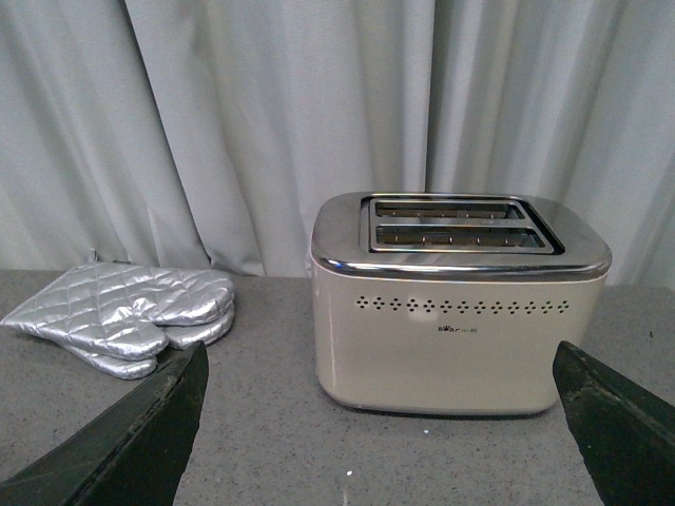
Measured sideways from the fingers, the position of the toaster near (448, 297) is 78 mm to the right.
